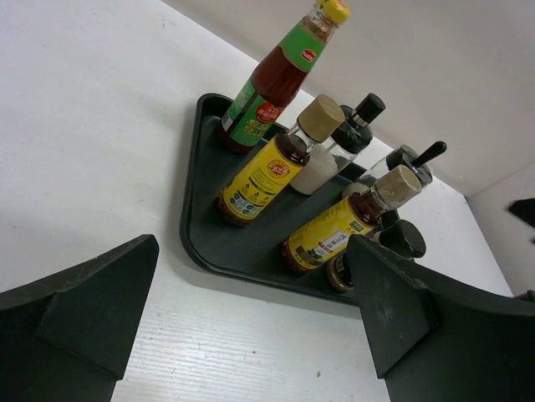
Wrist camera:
the red-labelled bottle seen at [272, 87] sideways correction - Right 16 mm
the yellow-labelled bottle seen at [279, 161] sideways correction - Right 20 mm
the yellow-labelled bottle seen at [279, 161] depth along approach from the gripper tips - 119 mm
the red-labelled bottle seen at [272, 87] forward distance from tips along the gripper's pointing direction - 222 mm
